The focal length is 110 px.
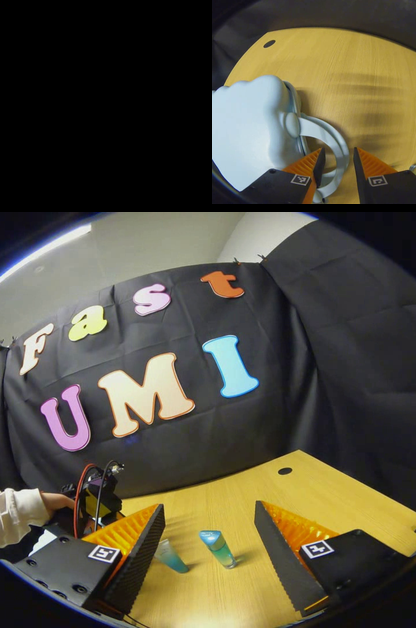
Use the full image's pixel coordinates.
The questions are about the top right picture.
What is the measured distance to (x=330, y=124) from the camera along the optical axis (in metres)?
0.183

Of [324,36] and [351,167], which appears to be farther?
[324,36]

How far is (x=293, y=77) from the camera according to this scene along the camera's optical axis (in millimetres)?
233

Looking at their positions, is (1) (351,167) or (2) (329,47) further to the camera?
(2) (329,47)

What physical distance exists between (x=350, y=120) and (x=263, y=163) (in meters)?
0.160

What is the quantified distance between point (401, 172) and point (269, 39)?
0.535 metres

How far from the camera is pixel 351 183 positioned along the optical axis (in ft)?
0.449

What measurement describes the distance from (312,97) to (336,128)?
8.1 centimetres

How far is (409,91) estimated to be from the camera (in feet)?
0.562

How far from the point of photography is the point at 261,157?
9.3 centimetres

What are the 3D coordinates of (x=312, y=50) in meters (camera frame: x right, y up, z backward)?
(-0.013, 0.159, -0.257)

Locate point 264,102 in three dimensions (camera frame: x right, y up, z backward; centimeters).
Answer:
(-5.7, 0.0, -11.1)

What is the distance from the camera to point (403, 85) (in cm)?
17.9

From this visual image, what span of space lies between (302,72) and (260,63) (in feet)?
0.540

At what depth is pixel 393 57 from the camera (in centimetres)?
21.1

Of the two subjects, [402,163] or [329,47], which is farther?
[329,47]

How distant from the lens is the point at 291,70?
0.242 m
